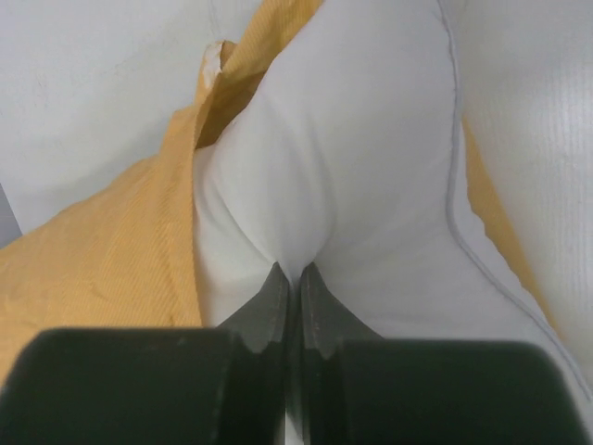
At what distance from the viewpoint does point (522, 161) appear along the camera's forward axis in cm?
23.4

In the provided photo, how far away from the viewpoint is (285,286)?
0.11 meters

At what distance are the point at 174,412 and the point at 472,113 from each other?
0.862 feet

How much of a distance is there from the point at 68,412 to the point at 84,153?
22.34 inches

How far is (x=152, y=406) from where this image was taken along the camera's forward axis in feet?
0.09

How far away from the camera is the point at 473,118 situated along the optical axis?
0.788ft

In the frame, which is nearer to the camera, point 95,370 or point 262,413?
point 95,370

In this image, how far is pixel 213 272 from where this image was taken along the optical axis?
167 mm

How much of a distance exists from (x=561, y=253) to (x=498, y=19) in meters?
0.16

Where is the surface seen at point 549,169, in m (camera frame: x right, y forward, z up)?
(0.161, 0.228, 0.037)

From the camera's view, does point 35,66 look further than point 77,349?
Yes

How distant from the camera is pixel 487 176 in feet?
0.81

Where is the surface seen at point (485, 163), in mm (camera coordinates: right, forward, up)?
(128, 244, 43)

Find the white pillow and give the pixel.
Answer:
(306, 185)

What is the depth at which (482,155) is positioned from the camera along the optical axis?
244 millimetres

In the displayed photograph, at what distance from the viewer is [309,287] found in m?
0.11

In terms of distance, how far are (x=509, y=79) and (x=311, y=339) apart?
0.761ft

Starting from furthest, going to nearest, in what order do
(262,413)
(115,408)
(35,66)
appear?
1. (35,66)
2. (262,413)
3. (115,408)
